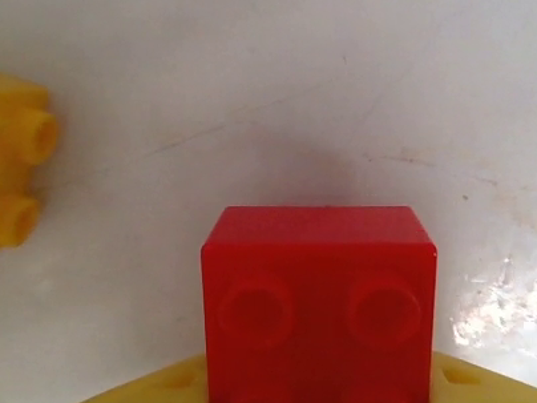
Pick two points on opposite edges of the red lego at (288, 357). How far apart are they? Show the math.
Physical span ≈ 3.0 cm
Endpoints: (208, 357), (429, 357)
Span in the image = 429 - 208 = 221 px
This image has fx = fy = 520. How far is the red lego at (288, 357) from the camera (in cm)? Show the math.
Distance = focal length × physical span / span in the image = 520 × 3.0 / 221 = 7.1 cm
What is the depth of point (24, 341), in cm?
10.6
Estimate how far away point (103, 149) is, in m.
0.098
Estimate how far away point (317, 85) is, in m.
0.096
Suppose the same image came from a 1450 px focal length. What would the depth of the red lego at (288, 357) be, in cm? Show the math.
Distance = focal length × physical span / span in the image = 1450 × 3.0 / 221 = 19.7 cm
